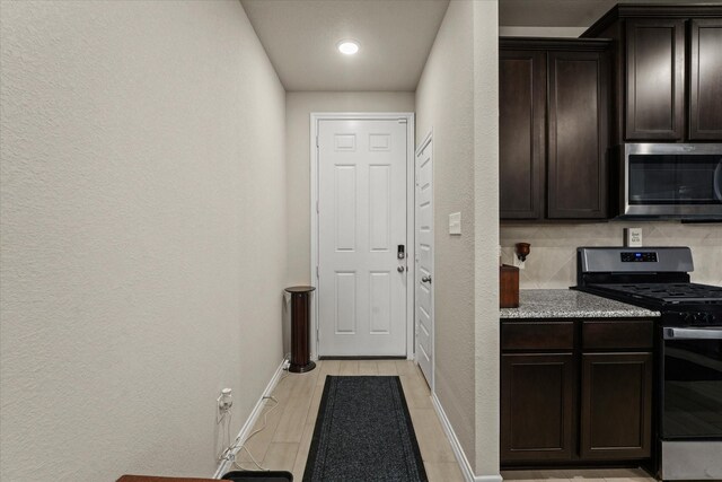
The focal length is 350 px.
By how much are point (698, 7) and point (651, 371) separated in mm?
2130

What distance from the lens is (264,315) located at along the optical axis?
272 centimetres

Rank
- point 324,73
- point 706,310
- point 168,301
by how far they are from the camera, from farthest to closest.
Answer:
1. point 324,73
2. point 706,310
3. point 168,301

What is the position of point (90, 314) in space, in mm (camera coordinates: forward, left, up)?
(950, 726, -197)

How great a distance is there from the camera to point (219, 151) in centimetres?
188

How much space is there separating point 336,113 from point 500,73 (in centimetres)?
180

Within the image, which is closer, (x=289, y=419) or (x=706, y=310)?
(x=706, y=310)

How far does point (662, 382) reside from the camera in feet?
5.87

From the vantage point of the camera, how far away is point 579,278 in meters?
2.48

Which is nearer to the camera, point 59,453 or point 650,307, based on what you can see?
point 59,453

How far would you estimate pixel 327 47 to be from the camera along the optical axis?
2.75m

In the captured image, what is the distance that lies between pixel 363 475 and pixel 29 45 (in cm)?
217

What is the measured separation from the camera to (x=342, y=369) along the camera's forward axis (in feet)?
11.1

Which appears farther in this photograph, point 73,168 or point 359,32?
point 359,32

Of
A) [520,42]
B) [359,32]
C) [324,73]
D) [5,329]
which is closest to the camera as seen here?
[5,329]

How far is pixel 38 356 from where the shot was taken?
0.80 meters

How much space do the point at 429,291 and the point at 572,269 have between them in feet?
3.44

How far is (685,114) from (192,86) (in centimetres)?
278

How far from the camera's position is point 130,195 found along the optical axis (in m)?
1.13

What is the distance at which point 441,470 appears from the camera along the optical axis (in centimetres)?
195

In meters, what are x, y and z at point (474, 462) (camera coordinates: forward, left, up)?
(1.76, -0.56, -1.10)

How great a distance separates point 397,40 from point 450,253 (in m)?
1.67

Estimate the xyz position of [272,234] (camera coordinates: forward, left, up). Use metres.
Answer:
(3.00, 0.75, 0.06)
